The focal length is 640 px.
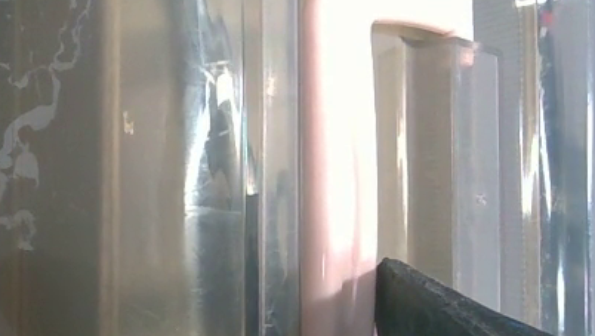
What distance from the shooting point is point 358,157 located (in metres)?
0.139

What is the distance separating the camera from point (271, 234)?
0.419 ft

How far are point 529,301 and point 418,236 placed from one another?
54 mm

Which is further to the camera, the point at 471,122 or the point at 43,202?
the point at 471,122

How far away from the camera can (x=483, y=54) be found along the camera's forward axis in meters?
0.185

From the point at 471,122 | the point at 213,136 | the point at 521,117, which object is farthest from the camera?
the point at 521,117

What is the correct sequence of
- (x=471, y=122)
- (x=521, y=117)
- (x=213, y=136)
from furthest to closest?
1. (x=521, y=117)
2. (x=471, y=122)
3. (x=213, y=136)

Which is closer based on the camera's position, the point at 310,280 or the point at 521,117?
the point at 310,280

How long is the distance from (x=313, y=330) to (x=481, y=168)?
77 mm

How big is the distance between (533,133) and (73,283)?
0.477 feet

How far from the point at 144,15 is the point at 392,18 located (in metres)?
0.062

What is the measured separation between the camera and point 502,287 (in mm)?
193

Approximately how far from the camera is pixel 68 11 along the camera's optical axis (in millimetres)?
122

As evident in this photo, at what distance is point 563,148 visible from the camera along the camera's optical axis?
0.701ft

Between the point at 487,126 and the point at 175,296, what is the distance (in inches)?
4.20

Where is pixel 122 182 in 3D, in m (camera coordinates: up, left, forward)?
(-0.003, 0.032, 0.115)

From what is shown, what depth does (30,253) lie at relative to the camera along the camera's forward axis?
127mm

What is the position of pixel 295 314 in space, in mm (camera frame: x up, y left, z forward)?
(-30, 1, 131)

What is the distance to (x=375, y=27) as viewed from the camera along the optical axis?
15.4 cm

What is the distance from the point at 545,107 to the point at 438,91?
0.172ft

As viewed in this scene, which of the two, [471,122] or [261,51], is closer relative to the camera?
[261,51]

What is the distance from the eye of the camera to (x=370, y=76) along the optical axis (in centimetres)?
14.6

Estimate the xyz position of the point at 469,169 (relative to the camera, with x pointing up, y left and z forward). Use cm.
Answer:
(-0.1, -4.5, 17.9)
